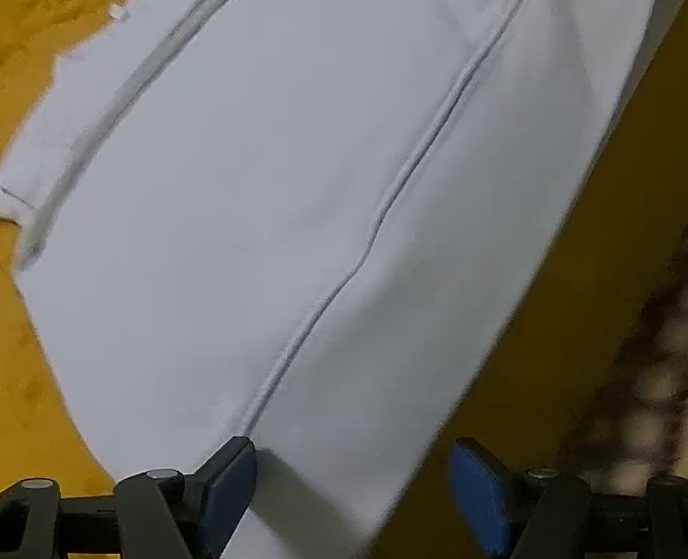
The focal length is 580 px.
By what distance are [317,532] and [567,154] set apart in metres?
0.12

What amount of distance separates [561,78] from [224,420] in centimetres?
13.9

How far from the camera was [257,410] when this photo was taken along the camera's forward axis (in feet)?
0.47

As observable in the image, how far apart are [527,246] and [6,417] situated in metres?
0.27

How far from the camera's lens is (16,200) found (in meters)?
0.39

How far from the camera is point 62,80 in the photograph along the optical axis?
0.51m

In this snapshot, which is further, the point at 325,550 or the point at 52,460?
the point at 52,460

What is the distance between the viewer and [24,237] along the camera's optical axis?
0.33 metres

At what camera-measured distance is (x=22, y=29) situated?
0.97 metres

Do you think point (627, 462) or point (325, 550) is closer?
point (325, 550)

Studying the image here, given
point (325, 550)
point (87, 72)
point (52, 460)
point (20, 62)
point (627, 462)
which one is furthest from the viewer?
point (20, 62)

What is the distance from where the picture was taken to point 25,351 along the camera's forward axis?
28.5cm

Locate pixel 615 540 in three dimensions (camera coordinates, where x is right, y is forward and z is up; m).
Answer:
(0.045, 0.080, -0.043)

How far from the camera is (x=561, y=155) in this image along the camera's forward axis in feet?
0.51

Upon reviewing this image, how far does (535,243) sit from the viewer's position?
15.3 centimetres

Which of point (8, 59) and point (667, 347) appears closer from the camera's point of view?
point (667, 347)

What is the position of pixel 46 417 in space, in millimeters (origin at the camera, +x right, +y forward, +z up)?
(-145, 246, -65)

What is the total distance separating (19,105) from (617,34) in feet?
2.20

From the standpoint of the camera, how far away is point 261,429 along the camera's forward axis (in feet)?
0.46

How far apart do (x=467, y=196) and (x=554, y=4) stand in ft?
0.25

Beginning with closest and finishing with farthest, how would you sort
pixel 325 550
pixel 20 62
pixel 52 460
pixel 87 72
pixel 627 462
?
1. pixel 325 550
2. pixel 627 462
3. pixel 52 460
4. pixel 87 72
5. pixel 20 62

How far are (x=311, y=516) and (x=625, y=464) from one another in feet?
0.42

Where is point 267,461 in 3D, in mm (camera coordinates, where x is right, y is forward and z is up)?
(-20, 139, -46)
